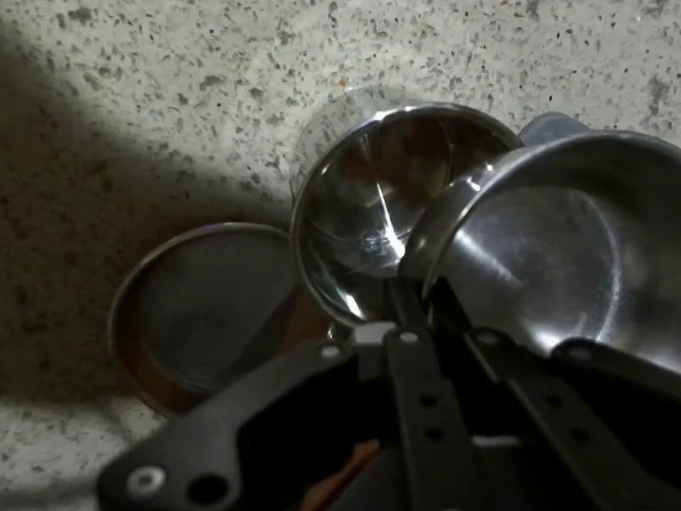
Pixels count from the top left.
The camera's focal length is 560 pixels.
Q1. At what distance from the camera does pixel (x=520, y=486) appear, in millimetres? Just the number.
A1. 88

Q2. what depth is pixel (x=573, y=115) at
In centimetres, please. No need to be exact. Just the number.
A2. 31

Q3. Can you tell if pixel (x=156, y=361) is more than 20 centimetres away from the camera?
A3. Yes

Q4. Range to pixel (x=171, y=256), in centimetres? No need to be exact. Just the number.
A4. 30

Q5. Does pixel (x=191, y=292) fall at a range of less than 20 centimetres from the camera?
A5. No

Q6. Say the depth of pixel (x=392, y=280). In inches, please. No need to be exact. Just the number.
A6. 6

